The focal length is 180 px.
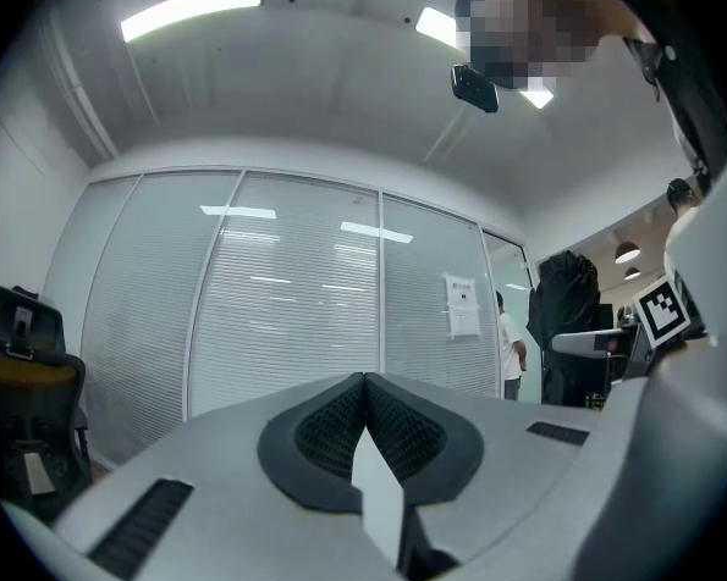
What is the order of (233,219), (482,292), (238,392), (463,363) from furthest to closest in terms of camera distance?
(482,292)
(463,363)
(233,219)
(238,392)

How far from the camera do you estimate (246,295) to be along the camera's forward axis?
0.85 meters

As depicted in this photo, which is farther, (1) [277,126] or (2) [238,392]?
(1) [277,126]

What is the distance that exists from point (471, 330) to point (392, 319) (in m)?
0.61

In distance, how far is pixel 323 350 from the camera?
89.1 cm

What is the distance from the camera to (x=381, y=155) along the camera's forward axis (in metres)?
1.38

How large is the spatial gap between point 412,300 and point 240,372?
1007mm

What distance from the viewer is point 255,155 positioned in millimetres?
1054

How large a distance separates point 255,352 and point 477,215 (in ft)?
6.76

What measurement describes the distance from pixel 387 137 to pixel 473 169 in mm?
1159

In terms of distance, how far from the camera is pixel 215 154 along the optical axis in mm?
962

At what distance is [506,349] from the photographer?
3.995ft

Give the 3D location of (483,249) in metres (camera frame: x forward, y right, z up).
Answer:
(1.425, 1.049, 0.354)

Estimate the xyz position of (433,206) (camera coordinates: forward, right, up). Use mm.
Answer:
(1350, 561, 674)

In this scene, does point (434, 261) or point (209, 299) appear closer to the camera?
point (209, 299)

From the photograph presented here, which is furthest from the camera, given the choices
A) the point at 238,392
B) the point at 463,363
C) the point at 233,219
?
the point at 463,363

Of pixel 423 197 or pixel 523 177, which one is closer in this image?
pixel 423 197

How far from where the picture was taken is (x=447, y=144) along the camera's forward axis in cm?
156.0

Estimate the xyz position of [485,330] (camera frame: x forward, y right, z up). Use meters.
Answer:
(1.206, 0.901, -0.300)

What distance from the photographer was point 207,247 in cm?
83.6

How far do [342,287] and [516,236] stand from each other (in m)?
2.08

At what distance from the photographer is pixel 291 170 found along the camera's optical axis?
108.6cm

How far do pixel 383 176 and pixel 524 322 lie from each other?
188.6 cm
